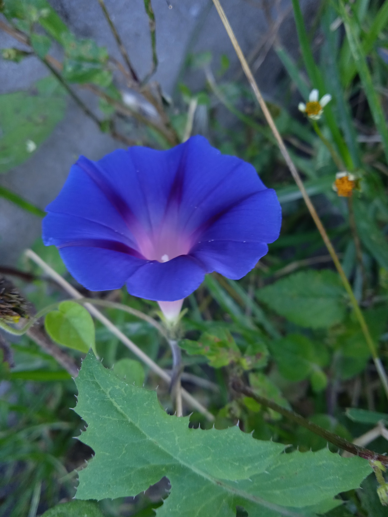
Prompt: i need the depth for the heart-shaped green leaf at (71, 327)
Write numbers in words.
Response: Sixteen centimetres.

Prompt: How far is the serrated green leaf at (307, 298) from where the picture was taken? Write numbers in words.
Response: Twenty centimetres.

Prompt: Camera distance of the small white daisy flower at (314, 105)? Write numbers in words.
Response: Sixteen centimetres.

